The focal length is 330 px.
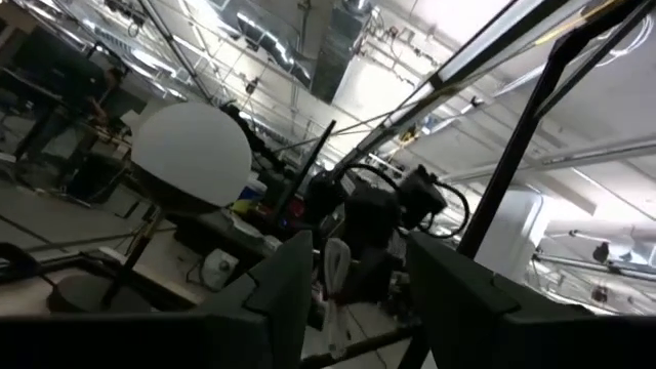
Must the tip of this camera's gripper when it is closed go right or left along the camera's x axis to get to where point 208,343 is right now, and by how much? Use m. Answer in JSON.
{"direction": "left", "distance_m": 0.023}

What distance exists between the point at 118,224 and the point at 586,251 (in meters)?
4.66

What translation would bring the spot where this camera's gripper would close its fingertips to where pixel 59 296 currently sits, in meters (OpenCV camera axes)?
(-0.380, 0.130, 0.338)

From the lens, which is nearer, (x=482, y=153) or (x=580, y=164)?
(x=580, y=164)

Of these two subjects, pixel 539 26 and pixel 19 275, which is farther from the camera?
pixel 539 26

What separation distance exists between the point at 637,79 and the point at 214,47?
420.3 cm

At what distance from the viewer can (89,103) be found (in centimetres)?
345.4

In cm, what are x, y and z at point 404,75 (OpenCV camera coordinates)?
(65.8, -100.7, 297.0)

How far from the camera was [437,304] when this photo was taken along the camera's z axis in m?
0.08

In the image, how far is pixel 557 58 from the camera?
27.91 inches

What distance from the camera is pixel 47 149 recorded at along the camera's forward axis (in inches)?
126.07

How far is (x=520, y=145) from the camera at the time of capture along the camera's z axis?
700 mm

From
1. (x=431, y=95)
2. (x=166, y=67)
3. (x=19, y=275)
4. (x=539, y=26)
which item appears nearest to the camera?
(x=19, y=275)

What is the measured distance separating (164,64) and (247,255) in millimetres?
4097

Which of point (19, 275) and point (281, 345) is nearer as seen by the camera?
point (281, 345)

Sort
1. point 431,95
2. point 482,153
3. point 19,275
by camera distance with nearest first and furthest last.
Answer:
point 19,275
point 431,95
point 482,153

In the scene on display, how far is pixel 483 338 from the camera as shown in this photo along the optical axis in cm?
6.2

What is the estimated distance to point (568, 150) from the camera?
2.72m

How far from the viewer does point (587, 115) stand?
94.21 inches

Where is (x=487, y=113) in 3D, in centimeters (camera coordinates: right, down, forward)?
(135.9, -64.6, 286.9)

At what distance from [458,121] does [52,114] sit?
3965 mm

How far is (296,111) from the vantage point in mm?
4694

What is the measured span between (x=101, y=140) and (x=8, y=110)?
75.6cm

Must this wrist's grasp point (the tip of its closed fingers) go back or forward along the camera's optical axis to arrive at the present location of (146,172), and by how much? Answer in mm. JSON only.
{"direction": "forward", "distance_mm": 413}

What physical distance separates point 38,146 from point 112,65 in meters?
1.30

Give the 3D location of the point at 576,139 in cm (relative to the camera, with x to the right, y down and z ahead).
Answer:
(198.1, -38.5, 264.9)

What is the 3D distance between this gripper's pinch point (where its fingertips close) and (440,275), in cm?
3.5
